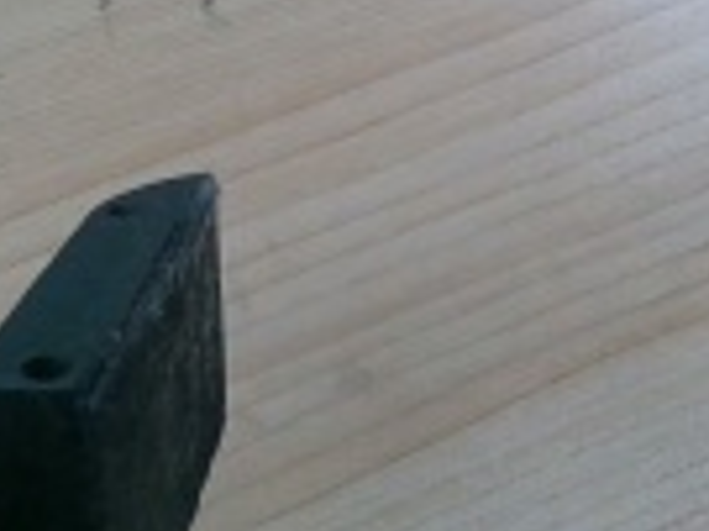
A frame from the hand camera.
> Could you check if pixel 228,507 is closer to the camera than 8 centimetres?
No.
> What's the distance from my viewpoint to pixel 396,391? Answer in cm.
About 16.9 centimetres.
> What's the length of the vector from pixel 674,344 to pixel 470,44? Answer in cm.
About 7.7 centimetres.
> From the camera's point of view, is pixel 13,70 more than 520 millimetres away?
No.
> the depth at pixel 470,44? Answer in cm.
About 21.5 centimetres.
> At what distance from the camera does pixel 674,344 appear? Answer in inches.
About 6.5 inches.
